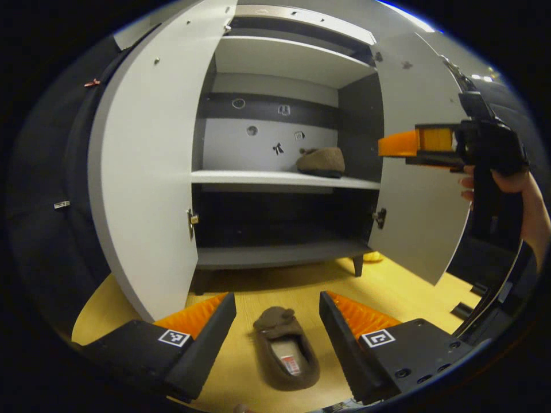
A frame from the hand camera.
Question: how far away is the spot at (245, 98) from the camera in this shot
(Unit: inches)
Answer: 20.9 in

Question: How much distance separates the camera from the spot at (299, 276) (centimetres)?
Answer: 50.9 cm

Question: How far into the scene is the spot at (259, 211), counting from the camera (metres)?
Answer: 0.645 m

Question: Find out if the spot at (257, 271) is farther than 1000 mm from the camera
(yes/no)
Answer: no

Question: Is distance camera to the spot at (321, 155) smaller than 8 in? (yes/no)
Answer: no

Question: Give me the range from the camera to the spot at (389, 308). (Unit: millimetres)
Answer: 342 mm

